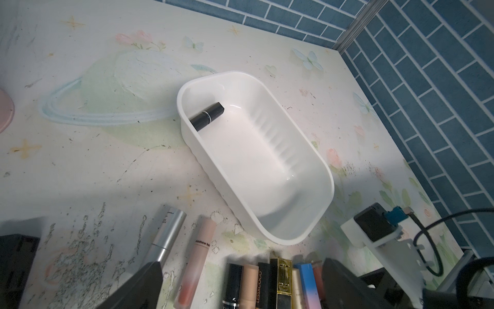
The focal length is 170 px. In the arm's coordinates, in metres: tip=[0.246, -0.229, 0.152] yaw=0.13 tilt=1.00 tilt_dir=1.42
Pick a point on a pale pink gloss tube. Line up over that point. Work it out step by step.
Pale pink gloss tube: pixel (194, 267)
Spot straight below the gripper: (196, 262)
Offset right in the picture: about -0.001 m
Offset up in the picture: about -0.005 m
Picture right, in the arm's axes = (cos(yaw), sin(yaw)) = (cos(0.13), sin(0.13)) = (0.992, 0.130)
Picture up, in the arm's axes = (-sin(yaw), cos(yaw)) = (-0.130, 0.992)
Move = offset right * picture right + offset up * picture up = -0.001 * (0.992, 0.130) + (-0.005) * (-0.130, 0.992) = (0.000, -0.005) m
New position = tip + move = (0.246, -0.229) + (0.000, -0.005) = (0.246, -0.234) m
Distance to move = sqrt(0.000^2 + (-0.005)^2) = 0.005 m
Lined up before the move (within 0.02 m)? 0.005 < 0.02, so yes
